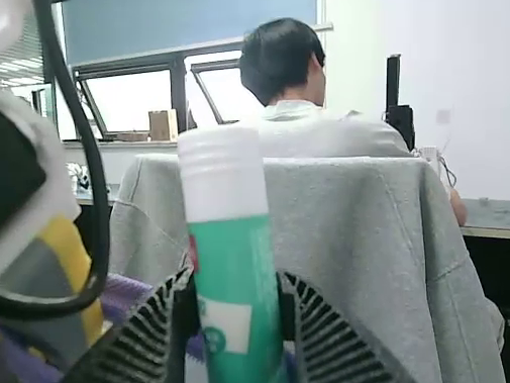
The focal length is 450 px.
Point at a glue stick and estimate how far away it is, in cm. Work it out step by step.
Location: (235, 297)
Opposite edges: (195, 284), (274, 274)
Span in the image = √((274 − 195)² + (284 − 274)²) = 80 px
Actual span ≈ 2.0 cm
Distance from the camera = focal length × actual span ÷ span in the image = 450 × 2.0 ÷ 80 = 11.2 cm
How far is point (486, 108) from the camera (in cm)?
173.3
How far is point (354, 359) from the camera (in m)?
0.09
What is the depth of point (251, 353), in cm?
11.5
